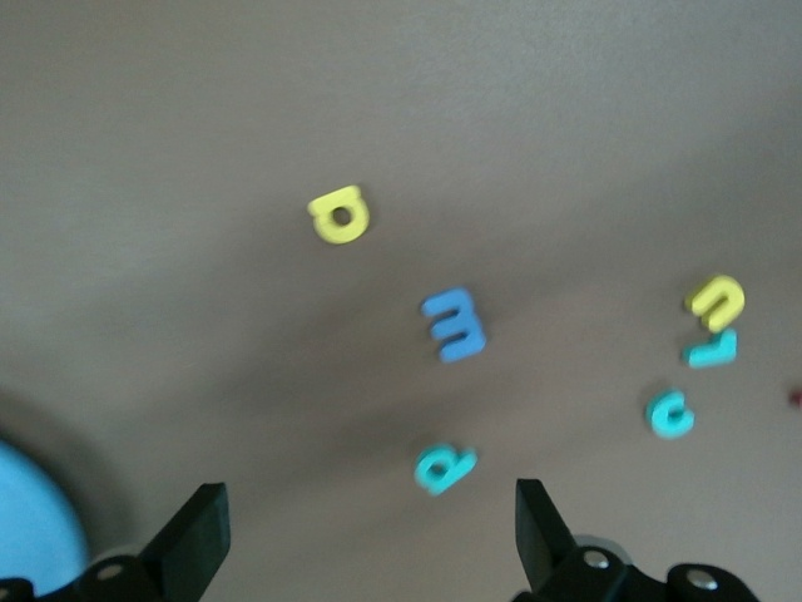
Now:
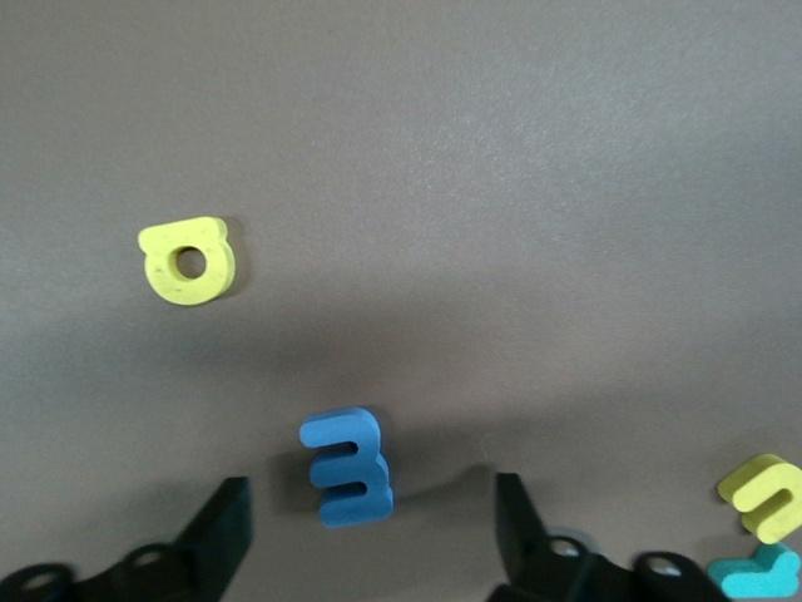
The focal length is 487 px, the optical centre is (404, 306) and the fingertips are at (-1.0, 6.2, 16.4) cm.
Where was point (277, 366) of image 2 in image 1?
[402, 270]
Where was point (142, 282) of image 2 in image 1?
[314, 233]
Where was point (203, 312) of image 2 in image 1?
[353, 245]
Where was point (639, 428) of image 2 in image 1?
[632, 270]
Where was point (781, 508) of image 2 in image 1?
[721, 308]
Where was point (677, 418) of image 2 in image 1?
[654, 261]
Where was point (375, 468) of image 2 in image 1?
[472, 322]
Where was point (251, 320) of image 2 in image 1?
[382, 245]
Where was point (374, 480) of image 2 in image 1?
[472, 329]
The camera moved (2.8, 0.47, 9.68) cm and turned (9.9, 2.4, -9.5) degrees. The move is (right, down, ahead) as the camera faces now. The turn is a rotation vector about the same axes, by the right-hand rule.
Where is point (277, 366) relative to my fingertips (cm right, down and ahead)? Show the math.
Match in image 1: (402, 270)
Lens distortion: small
With the camera's turn undone = (402, 270) rotated by (-9.9, -2.4, 9.5) degrees = (381, 352)
Shift in x = 381 − 277 = 104 px
Pixels from centre = 381 − 404 = -23 px
Depth = (focal length × move right − pixels from centre × move ahead) / shift = (487 × 2.8 − (-23) × 9.68) / 104 = (1363.6 − (-222.64)) / 104 = 1586.24 / 104 = 15.3 cm
Right of the camera = (x − centre x) × depth / focal length = (277 − 404) × 15.3 / 487 = -4.0 cm
Down from the camera = (y − centre y) × depth / focal length = (366 − 306) × 15.3 / 487 = 1.9 cm
From the fingertips = (right, down, depth) − fingertips = (-4.0, 1.9, 15.3) − (-1.0, 6.2, 16.4) = (-3.0, -4.3, -1.1) cm
Between the fingers? no
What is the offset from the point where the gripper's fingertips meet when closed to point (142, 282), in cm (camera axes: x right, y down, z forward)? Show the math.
Match in image 1: (314, 233)
Lens distortion: small
With the camera's turn undone = (314, 233) rotated by (-9.9, -2.4, 9.5) degrees = (300, 302)
Shift in x = 300 − 142 = 158 px
Pixels from centre = 300 − 404 = -104 px
Depth = (focal length × move right − pixels from centre × move ahead) / shift = (487 × 2.8 − (-104) × 9.68) / 158 = (1363.6 − (-1006.72)) / 158 = 2370.32 / 158 = 15.0 cm
Right of the camera = (x − centre x) × depth / focal length = (142 − 404) × 15.0 / 487 = -8.1 cm
Down from the camera = (y − centre y) × depth / focal length = (282 − 306) × 15.0 / 487 = -0.7 cm
From the fingertips = (right, down, depth) − fingertips = (-8.1, -0.7, 15.0) − (-1.0, 6.2, 16.4) = (-7.1, -6.9, -1.4) cm
Between the fingers? no
